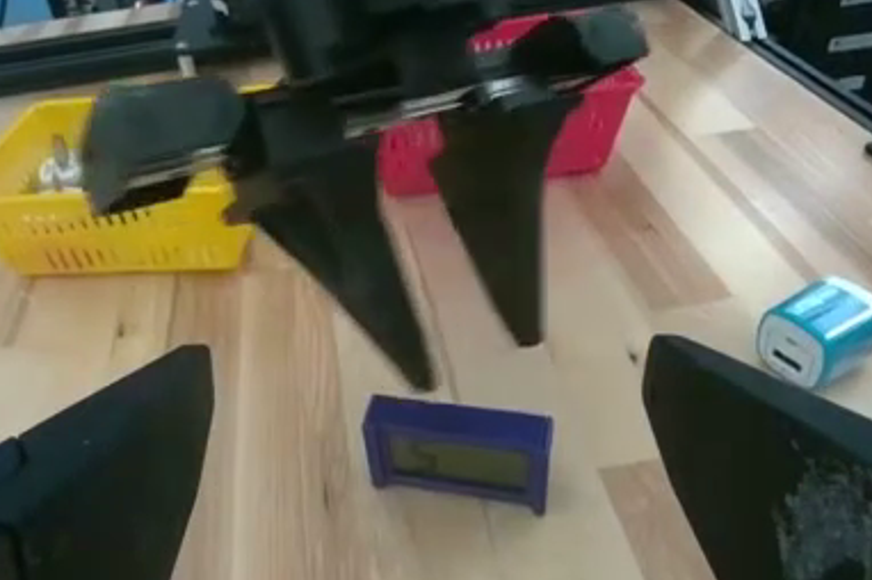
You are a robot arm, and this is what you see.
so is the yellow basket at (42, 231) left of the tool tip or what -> Yes
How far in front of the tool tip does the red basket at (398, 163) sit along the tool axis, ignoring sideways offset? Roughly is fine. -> 30 centimetres
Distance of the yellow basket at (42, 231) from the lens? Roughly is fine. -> 37 centimetres
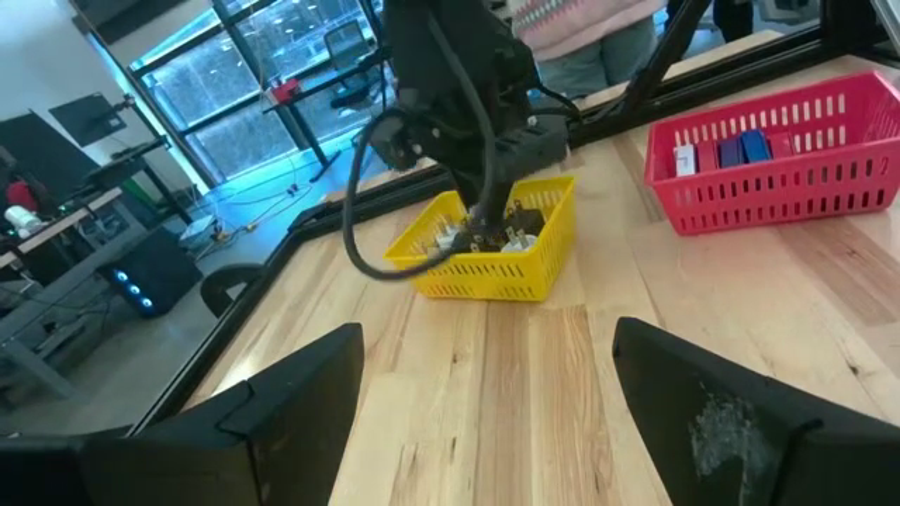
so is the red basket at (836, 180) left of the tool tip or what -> No
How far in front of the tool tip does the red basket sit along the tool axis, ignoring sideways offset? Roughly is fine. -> 19 centimetres
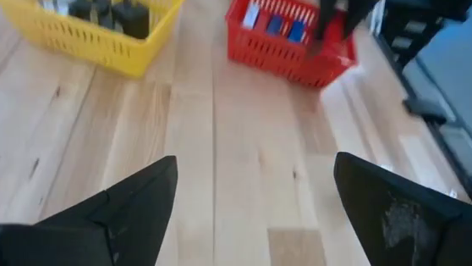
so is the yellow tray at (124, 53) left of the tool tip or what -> Yes
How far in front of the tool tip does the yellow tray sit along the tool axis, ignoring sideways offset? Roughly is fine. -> 16 centimetres
